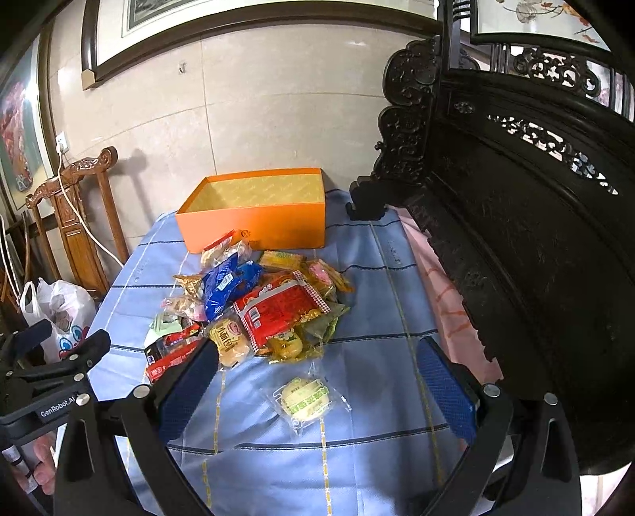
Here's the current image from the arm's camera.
The spot at (131,240) has a depth from the camera of seven hundred twenty-two millimetres.
Seen from the camera, the spot at (301,264) lies at a depth of four hundred eighty-six millimetres.
From where the picture was taken, the spot at (162,158) is about five hundred forty-nine millimetres away.
As the crow flies, the spot at (131,240) to the spot at (301,264) is seven hundred sixteen millimetres.
The distance between the lens and the spot at (242,220) is four hundred sixty-eight millimetres.
Looking through the camera, the spot at (249,381) is about three hundred twenty millimetres away.
The spot at (111,328) has a depth from the camera of three hundred sixty-two millimetres.
The estimated depth of the spot at (201,206) from the camera is five hundred sixty-four millimetres.
